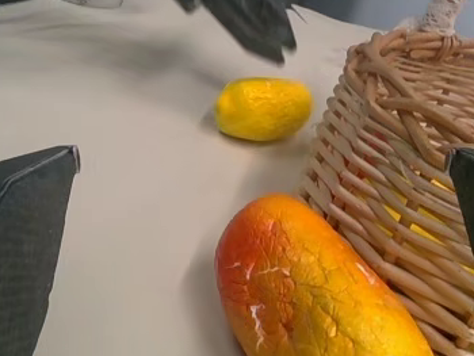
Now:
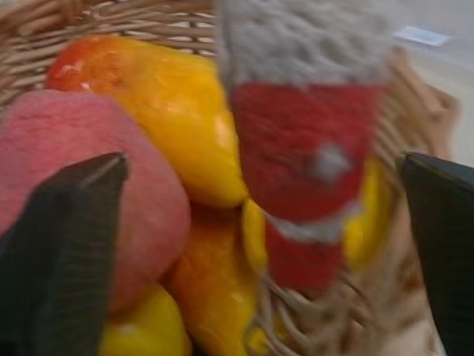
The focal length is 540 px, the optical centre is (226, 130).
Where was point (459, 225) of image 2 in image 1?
on the gripper
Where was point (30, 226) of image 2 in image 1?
on the gripper
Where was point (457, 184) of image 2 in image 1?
on the gripper
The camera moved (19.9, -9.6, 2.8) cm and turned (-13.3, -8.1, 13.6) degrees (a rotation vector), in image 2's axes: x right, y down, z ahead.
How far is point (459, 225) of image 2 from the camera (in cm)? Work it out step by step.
Same point in image 1: it moves with the camera, so can't triangulate
Depth: about 7.7 cm
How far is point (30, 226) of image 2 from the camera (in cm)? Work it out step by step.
Same point in image 1: it moves with the camera, so can't triangulate
Depth: about 7.1 cm
